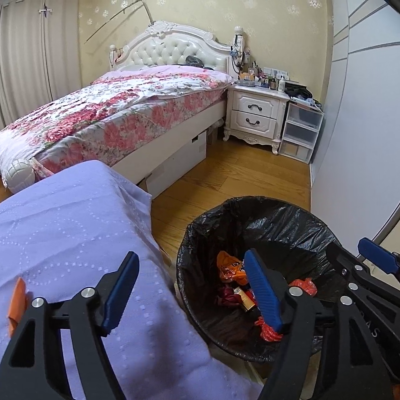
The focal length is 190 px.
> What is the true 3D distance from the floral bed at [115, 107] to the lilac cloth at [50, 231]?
It comes to 0.620 m.
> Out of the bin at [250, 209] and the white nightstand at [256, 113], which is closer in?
Pretty sure it's the bin.
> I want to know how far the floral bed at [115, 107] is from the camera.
The depth is 0.619 m.
